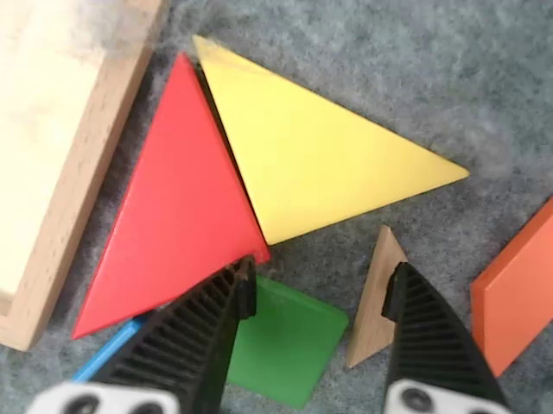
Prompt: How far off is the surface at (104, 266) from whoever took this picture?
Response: 4.8 inches

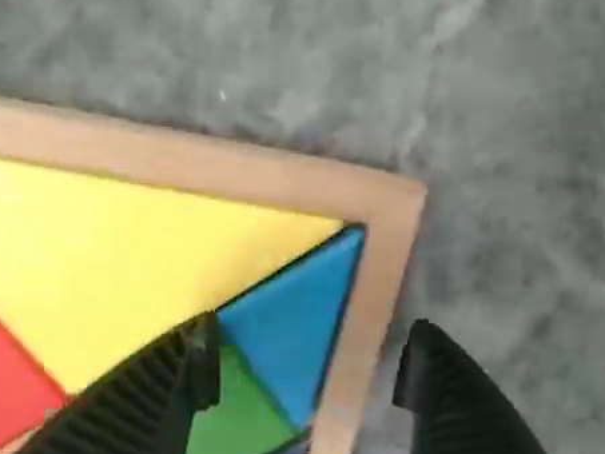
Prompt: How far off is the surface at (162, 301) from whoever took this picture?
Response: 4.9 inches

